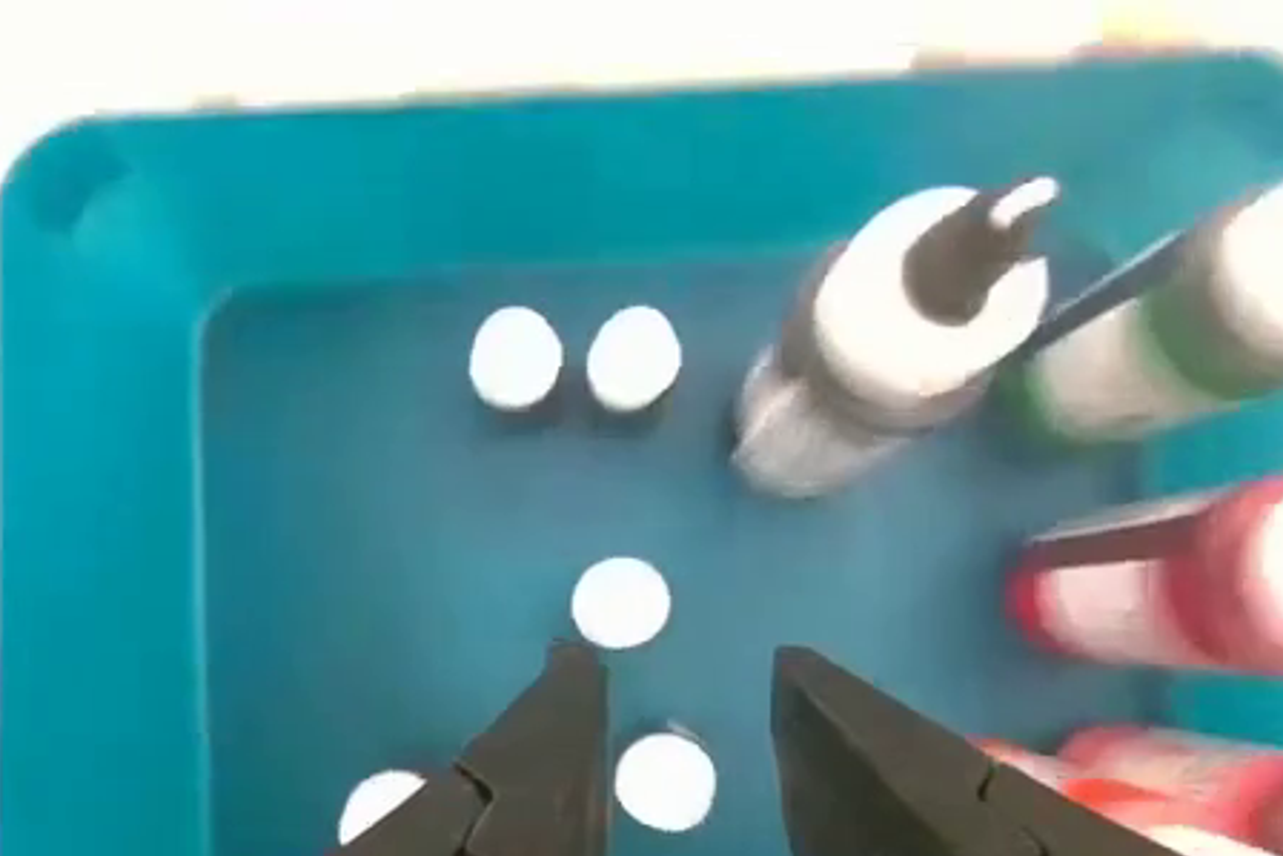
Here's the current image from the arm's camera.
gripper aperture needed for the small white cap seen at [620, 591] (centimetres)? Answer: roughly 2.0 centimetres
